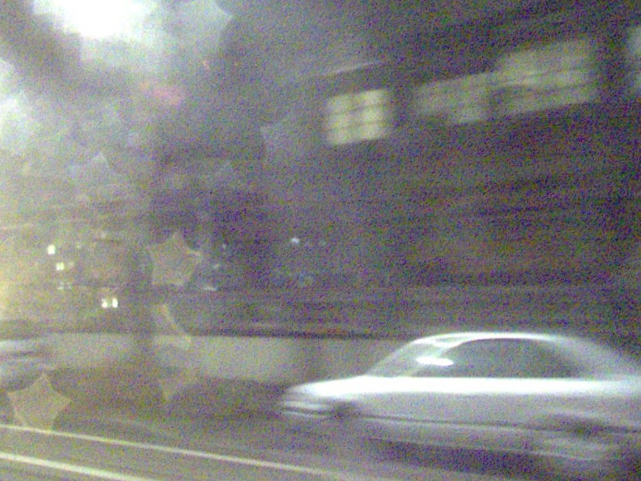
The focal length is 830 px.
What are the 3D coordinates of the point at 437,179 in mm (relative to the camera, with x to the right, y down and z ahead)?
(3210, -1627, 24177)

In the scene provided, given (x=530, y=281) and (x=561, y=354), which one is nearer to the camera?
(x=561, y=354)

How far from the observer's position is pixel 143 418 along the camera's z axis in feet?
36.5

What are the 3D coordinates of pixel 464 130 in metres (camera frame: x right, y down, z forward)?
(3.60, -2.70, 22.11)

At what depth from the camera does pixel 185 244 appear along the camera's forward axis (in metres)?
30.0

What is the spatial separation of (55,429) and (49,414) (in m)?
0.74

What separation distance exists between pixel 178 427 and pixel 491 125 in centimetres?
1342

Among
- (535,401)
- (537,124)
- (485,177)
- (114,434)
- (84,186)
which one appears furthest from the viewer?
(84,186)

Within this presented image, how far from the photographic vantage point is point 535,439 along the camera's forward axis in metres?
7.99

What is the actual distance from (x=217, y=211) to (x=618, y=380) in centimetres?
2219

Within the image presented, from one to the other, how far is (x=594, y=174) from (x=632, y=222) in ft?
7.21

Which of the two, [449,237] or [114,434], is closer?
[114,434]

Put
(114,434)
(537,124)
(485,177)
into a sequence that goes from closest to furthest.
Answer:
1. (114,434)
2. (537,124)
3. (485,177)

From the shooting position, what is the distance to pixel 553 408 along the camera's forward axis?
795 centimetres

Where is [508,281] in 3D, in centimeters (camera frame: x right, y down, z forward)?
(487, 109, 2270)

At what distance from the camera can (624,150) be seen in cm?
2149

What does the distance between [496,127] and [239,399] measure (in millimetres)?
12183

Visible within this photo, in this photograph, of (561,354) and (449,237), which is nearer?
(561,354)

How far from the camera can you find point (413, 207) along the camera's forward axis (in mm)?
24712

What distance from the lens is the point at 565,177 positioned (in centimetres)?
2222

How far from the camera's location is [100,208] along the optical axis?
97.0ft

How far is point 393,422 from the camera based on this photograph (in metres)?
8.88

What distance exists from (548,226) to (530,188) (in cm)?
112
